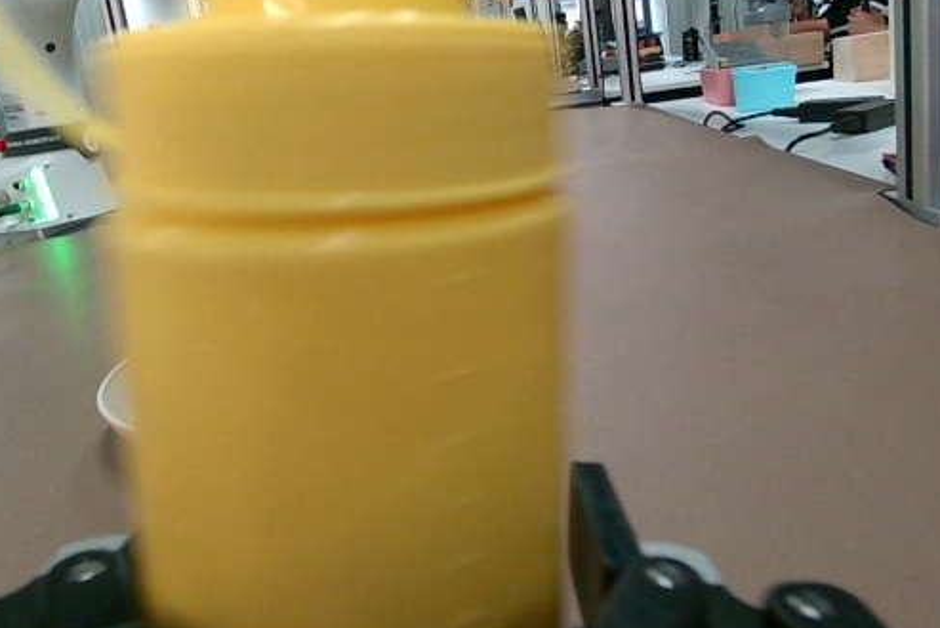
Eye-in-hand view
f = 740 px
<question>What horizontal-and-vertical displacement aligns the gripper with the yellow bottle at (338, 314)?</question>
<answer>0.3 centimetres to the left and 5.8 centimetres up should do it.</answer>
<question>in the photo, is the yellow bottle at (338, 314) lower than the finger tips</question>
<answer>No.</answer>
